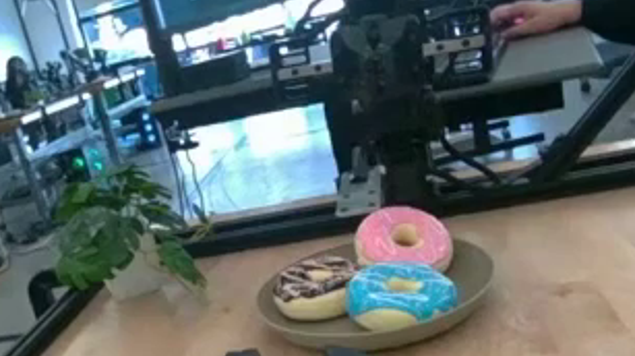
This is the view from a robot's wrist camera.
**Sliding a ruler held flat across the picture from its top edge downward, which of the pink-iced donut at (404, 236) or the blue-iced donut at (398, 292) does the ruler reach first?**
The pink-iced donut.

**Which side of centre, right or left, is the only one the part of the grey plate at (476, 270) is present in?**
Right.

